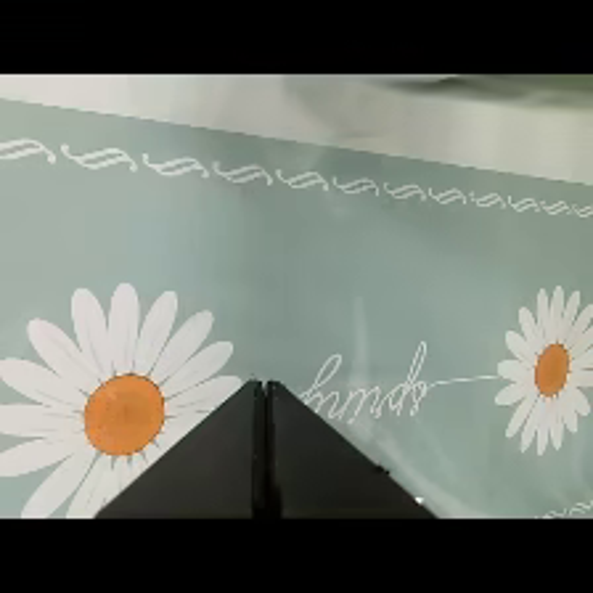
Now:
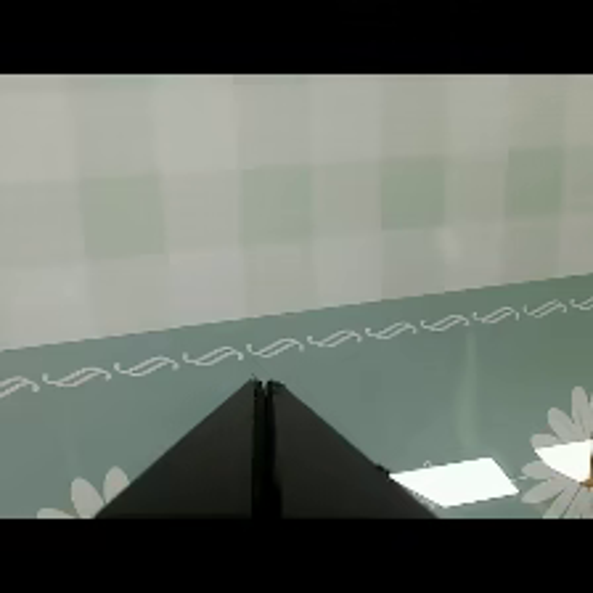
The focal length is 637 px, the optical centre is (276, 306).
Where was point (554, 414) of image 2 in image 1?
[524, 313]
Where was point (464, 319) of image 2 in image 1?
[462, 195]
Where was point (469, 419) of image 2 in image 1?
[460, 303]
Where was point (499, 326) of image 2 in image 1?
[487, 211]
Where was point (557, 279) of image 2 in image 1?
[532, 176]
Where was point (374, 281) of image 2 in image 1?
[394, 134]
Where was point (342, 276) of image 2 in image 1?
[368, 120]
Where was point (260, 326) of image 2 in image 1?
[291, 153]
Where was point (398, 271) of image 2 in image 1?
[414, 130]
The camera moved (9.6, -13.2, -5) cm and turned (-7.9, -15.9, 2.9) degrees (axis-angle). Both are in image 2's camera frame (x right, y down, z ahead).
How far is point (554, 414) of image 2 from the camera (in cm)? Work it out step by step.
Match in image 1: (524, 313)
Lens distortion: small
With the camera's turn undone = (524, 313) rotated by (7.9, 15.9, -2.9) degrees = (761, 198)
Disparity in y = 198 - 414 = -216 px
Pixels from centre = 198 - 306 = -108 px
Depth = (focal length × move down - pixels from centre × move ahead) / disparity = (637 × (-13.2) - (-108) × (-5)) / (-216) = (-8408.4 - 540) / (-216) = -8948.4 / (-216) = 41.4 cm
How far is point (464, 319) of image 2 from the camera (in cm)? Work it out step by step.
Match in image 1: (462, 195)
Lens distortion: small
With the camera's turn undone = (462, 195) rotated by (7.9, 15.9, -2.9) degrees = (680, 63)
Disparity in y = 63 - 319 = -256 px
Pixels from centre = 63 - 306 = -243 px
Depth = (focal length × move down - pixels from centre × move ahead) / disparity = (637 × (-13.2) - (-243) × (-5)) / (-256) = (-8408.4 - 1215) / (-256) = -9623.4 / (-256) = 37.6 cm
